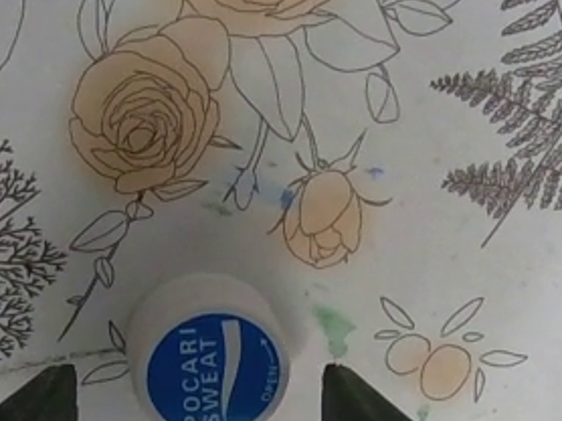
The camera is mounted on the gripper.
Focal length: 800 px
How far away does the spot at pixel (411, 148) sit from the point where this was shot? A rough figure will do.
16 cm
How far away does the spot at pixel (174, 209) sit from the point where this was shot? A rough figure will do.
15 cm
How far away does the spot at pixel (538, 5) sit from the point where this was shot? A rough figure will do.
16 cm
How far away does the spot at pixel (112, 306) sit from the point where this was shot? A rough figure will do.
15 cm
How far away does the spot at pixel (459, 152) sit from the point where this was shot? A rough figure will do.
16 cm
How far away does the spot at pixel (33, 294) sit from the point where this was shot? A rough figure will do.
15 cm
